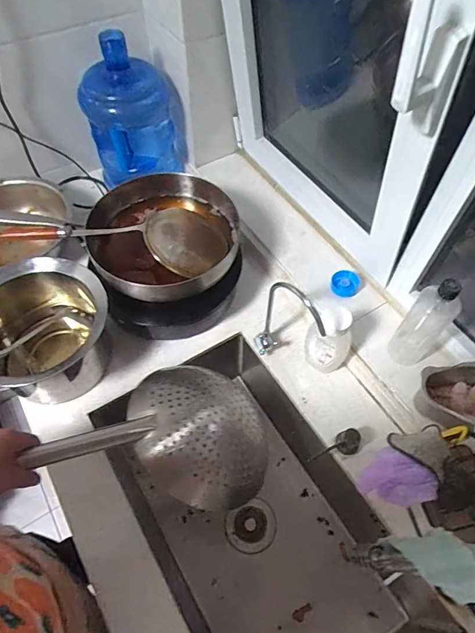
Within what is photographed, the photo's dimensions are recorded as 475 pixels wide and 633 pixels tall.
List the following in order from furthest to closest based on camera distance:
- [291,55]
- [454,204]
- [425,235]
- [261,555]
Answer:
[291,55], [261,555], [425,235], [454,204]

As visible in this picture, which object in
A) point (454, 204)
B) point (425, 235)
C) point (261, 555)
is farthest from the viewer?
point (261, 555)

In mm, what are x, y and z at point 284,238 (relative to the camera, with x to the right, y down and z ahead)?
(112, -185, 988)

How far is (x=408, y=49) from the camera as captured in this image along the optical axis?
0.42 m

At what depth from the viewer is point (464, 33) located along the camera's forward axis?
427 millimetres

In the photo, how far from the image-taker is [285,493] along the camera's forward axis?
3.029 feet

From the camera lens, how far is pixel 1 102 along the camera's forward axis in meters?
0.90

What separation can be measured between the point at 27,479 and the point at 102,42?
2.840 feet

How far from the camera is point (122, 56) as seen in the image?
3.027 feet

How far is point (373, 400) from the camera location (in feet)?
2.62

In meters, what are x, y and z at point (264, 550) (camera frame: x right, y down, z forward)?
(0.056, 0.495, 0.866)

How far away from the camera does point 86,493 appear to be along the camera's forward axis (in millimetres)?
705

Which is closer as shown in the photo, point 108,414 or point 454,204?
point 454,204

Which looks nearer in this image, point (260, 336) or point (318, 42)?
point (260, 336)

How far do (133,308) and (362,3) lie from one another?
1.08 m

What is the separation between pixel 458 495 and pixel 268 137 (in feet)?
2.92

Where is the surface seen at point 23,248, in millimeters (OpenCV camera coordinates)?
(-535, -169, 1041)

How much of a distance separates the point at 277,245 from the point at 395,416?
0.46 m

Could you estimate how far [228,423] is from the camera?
668 mm

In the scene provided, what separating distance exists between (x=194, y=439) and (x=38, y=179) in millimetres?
784

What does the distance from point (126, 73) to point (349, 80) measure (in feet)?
2.19

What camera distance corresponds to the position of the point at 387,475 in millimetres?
579

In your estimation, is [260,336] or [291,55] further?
[291,55]
